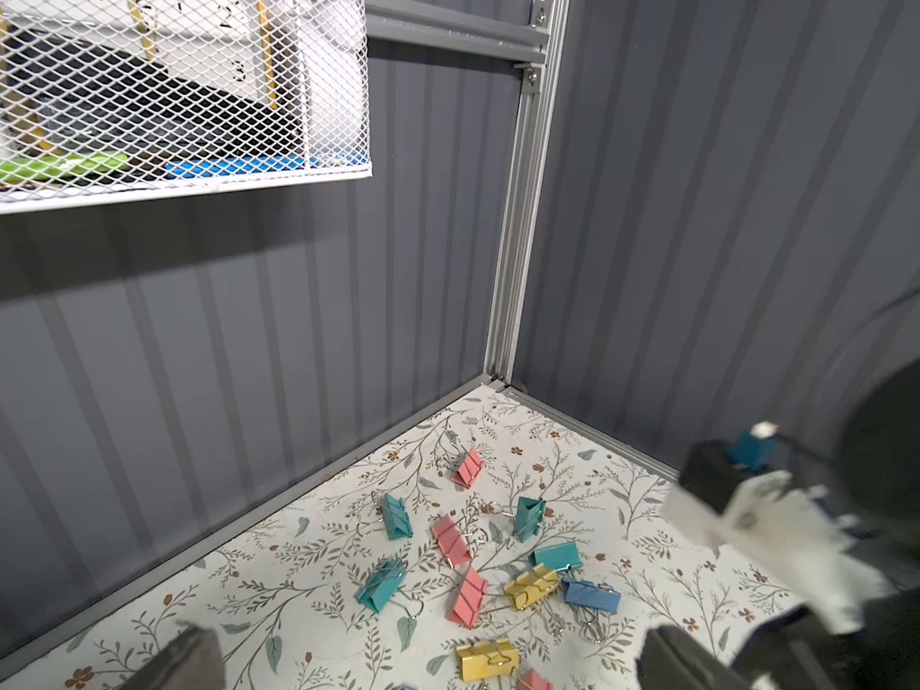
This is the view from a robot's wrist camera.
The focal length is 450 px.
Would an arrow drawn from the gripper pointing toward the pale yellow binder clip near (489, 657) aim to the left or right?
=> Right
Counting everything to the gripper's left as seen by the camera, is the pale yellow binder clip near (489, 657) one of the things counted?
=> No
